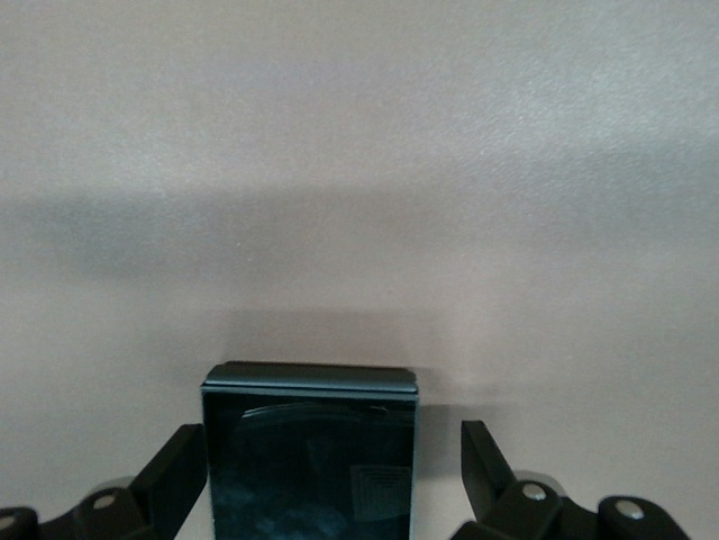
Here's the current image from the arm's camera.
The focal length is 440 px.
what is distance of the black phone @ (311, 461) to the camera
Use a full sentence.

The distance between the lens and the black phone @ (311, 461) is 5.7 in.

